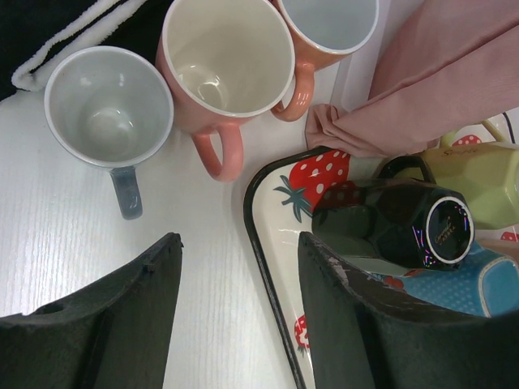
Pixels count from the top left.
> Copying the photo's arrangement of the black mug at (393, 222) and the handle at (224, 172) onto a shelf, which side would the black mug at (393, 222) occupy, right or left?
right
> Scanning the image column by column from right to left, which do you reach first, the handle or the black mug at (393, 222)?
the black mug
